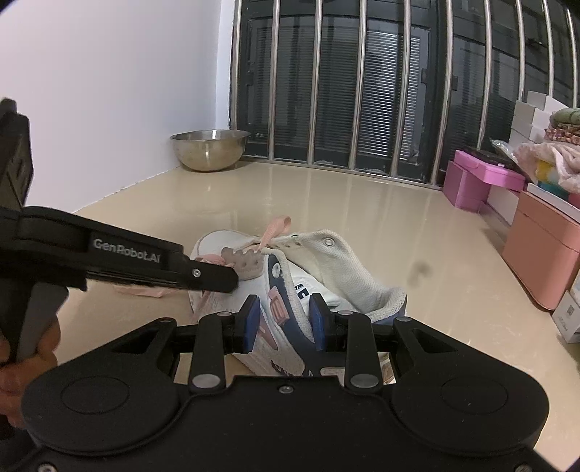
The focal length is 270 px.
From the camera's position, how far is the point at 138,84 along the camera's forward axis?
53.9 centimetres

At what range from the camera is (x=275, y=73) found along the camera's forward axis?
2.356 feet

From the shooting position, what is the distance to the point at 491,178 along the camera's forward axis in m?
0.457

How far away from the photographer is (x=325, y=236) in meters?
0.176

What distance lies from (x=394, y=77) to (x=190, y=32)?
0.648 metres

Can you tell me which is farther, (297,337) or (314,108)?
(314,108)

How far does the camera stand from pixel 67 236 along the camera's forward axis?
90 mm

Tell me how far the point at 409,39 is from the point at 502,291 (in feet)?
2.274

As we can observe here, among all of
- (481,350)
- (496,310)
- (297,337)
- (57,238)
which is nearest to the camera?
(57,238)

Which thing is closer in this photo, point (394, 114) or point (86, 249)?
point (86, 249)

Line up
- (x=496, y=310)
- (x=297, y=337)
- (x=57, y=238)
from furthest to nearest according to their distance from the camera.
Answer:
(x=496, y=310) > (x=297, y=337) > (x=57, y=238)

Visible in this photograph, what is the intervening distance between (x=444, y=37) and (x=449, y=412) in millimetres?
926

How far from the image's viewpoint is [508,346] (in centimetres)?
20.7

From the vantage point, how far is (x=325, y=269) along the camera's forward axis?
6.91 inches

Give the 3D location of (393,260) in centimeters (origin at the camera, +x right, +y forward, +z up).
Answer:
(15.3, 36.4, -2.6)

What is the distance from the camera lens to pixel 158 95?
0.619 m

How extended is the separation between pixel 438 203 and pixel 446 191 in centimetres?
10.8

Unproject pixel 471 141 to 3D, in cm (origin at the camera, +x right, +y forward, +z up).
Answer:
(55.9, 63.5, 30.1)

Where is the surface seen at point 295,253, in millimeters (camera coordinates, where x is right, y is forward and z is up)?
(7, 183, -8)

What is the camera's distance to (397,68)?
2.088ft

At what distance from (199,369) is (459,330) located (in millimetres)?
280

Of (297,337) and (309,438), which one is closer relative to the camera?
(309,438)

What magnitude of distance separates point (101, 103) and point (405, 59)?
0.794 metres
